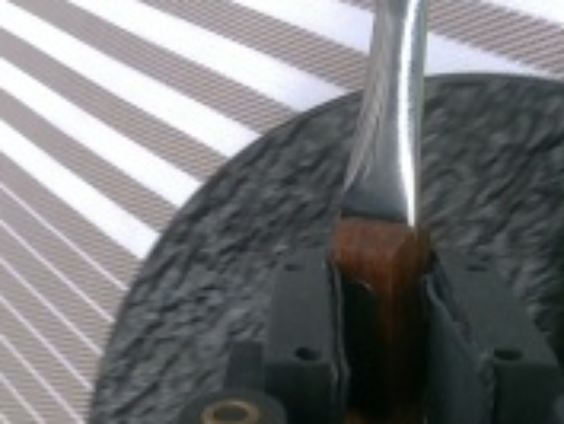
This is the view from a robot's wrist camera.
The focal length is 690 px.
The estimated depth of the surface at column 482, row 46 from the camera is 7 in.
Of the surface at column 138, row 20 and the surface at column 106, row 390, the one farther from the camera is the surface at column 138, row 20.
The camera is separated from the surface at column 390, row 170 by 4 in.
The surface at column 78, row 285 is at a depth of 10 in.
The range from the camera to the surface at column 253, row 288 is 7 in.
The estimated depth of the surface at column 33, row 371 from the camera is 10 in.
